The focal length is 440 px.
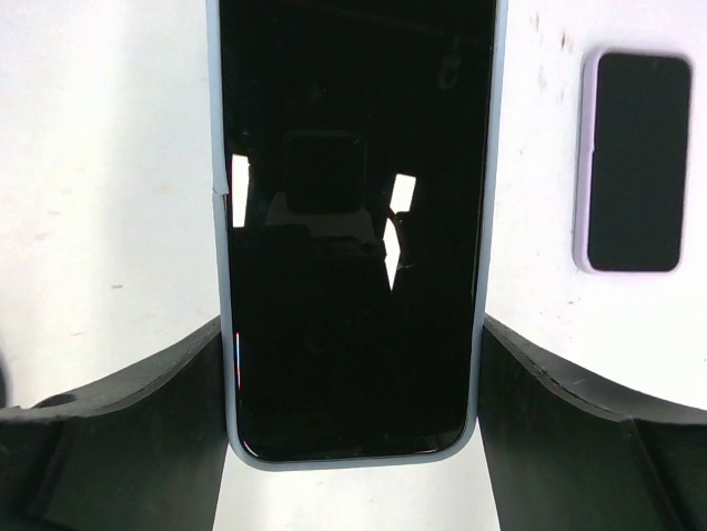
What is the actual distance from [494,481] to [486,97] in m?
0.103

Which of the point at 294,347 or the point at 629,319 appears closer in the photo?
the point at 294,347

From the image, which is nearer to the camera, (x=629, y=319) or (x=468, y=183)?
(x=468, y=183)

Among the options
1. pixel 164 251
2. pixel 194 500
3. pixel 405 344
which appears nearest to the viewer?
pixel 194 500

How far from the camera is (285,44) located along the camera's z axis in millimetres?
104

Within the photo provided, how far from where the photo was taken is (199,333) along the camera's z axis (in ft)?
0.386

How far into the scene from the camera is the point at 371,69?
10.7 centimetres

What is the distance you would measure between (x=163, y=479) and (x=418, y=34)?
11.6 cm

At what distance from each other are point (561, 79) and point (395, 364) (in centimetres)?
26.0

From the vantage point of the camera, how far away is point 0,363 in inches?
10.22

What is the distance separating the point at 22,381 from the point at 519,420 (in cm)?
29.2

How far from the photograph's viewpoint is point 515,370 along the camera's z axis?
0.322 ft

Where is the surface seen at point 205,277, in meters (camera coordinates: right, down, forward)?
(-0.092, 0.007, 0.271)

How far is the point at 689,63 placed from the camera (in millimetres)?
292

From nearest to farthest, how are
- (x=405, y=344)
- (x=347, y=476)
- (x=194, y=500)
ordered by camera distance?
(x=194, y=500), (x=405, y=344), (x=347, y=476)

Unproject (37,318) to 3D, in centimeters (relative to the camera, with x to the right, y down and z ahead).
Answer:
(-19.0, 3.2, 26.1)

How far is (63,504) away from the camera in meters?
0.062

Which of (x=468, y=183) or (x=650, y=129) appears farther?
(x=650, y=129)

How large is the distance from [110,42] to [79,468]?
0.273 m

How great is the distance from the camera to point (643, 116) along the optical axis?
289 mm

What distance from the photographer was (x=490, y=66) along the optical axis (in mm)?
112

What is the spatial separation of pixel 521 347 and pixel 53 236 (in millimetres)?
271

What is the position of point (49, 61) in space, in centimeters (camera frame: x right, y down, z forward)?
(-17.7, -11.8, 25.3)
